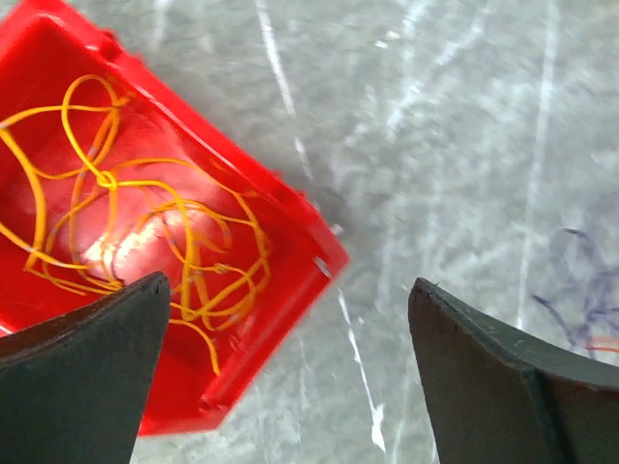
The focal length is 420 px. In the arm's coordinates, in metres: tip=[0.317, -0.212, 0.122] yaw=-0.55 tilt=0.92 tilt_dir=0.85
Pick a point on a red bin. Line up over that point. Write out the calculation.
Red bin: pixel (280, 208)
Where the gripper would land: (259, 266)
Gap right in the image ≈ 0.001 m
Gap up in the image ≈ 0.029 m
Image right, in the arm's axes = (cos(yaw), sin(yaw)) = (cos(-0.55), sin(-0.55)) = (0.853, -0.523)
Image up, in the arm's axes = (-sin(yaw), cos(yaw)) = (0.523, 0.853)
Move = gap right × image right + gap up × image up = 0.001 × (0.853, -0.523) + 0.029 × (0.523, 0.853) = (0.016, 0.024) m
Goal = tip + move = (0.317, -0.212) + (0.016, 0.024) = (0.333, -0.188) m
Distance to move = √(0.016² + 0.024²) = 0.029 m
Already lined up (within 0.02 m)? 0.029 ≥ 0.02, so no
